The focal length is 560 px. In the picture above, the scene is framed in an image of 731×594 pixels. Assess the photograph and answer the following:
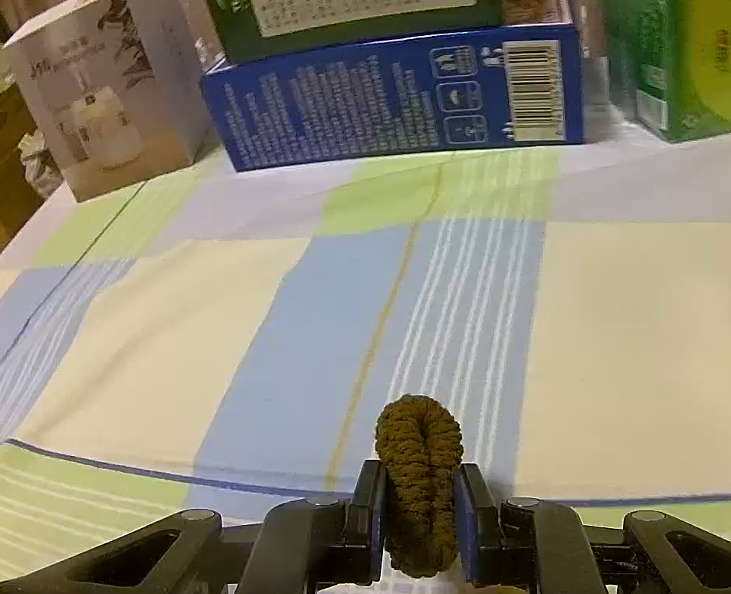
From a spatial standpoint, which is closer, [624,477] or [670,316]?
[624,477]

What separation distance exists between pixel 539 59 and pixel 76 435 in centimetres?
35.9

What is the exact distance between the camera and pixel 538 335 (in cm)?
25.7

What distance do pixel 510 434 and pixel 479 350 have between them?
49mm

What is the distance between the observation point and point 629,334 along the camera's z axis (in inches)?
9.60

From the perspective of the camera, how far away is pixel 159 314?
34.1cm

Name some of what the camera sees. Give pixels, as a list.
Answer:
- brown hair tie (420, 485)

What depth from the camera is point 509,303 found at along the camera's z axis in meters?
0.277

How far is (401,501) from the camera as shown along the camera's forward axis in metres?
0.124

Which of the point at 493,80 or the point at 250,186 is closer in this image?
the point at 493,80

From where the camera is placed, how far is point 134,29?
1.338 feet

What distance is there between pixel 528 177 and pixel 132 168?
35.2cm

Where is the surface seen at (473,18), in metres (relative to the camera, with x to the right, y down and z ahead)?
(0.066, -0.181, 0.334)

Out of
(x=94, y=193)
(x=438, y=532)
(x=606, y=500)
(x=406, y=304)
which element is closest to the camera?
(x=438, y=532)

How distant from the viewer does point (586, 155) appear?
1.181ft

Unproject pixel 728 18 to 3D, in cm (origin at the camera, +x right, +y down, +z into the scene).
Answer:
(23.6, -19.5, 29.5)

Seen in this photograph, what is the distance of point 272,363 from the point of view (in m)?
0.287

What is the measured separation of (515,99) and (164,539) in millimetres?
353
